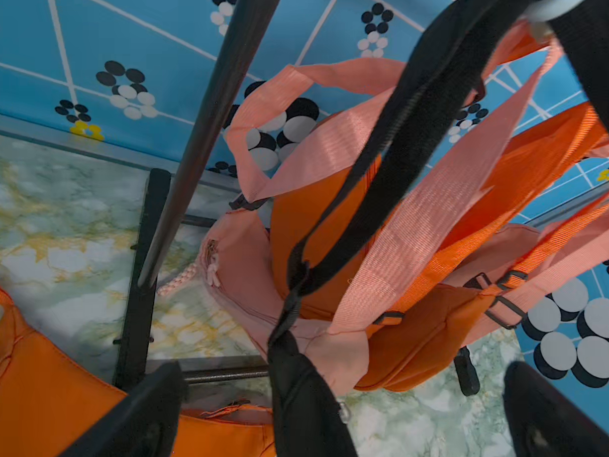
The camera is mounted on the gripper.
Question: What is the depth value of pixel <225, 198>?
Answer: Roughly 554 millimeters

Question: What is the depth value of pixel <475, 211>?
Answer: Roughly 245 millimeters

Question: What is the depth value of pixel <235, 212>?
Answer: Roughly 442 millimeters

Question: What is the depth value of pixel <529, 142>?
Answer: Roughly 224 millimeters

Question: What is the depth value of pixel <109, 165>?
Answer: Roughly 479 millimeters

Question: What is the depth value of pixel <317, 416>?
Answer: Roughly 201 millimeters

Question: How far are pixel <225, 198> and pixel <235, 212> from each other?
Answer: Roughly 122 millimeters

